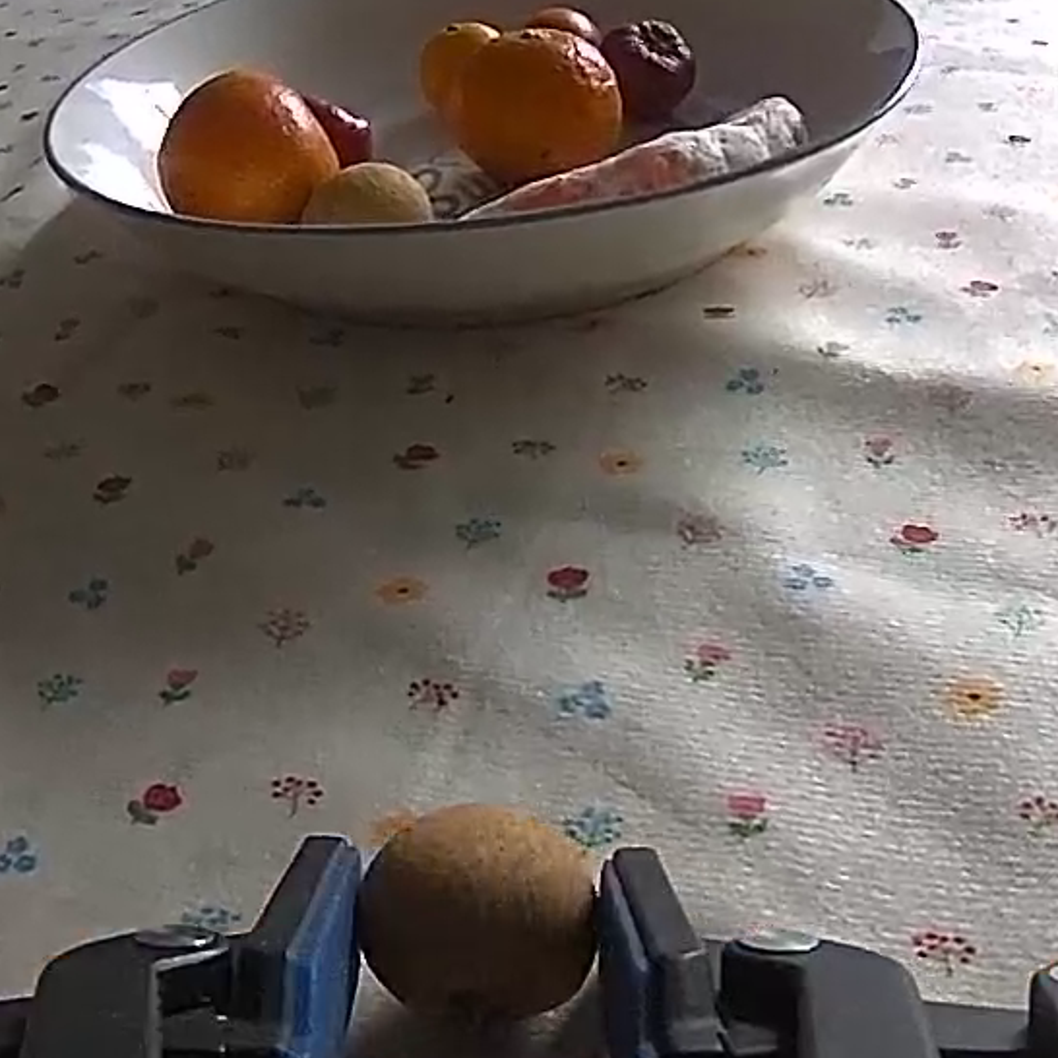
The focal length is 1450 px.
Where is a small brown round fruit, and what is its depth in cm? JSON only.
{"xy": [471, 898], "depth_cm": 13.1}
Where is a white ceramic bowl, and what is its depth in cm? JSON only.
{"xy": [774, 24], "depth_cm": 35.6}
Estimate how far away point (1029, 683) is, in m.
0.195
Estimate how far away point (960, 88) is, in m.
0.380
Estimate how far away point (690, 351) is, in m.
0.276
